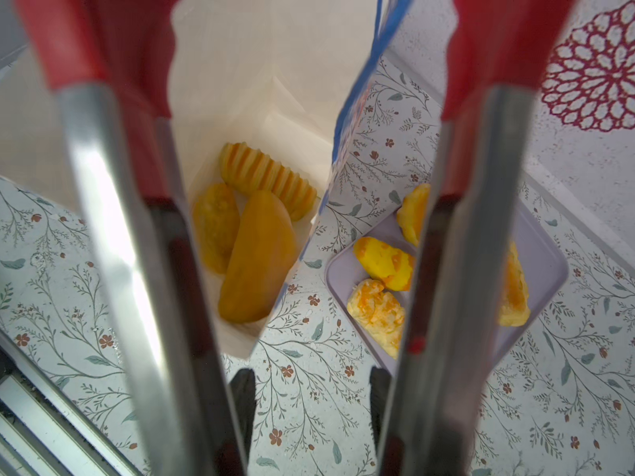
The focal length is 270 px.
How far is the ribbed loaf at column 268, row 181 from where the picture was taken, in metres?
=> about 0.337 metres
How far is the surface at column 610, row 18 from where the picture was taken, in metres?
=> about 0.346 metres
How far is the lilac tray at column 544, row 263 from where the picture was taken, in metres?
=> about 0.479 metres
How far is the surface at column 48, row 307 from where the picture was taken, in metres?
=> about 0.335 metres
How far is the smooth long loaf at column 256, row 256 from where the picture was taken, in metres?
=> about 0.244 metres
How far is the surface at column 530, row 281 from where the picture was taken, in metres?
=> about 0.467 metres
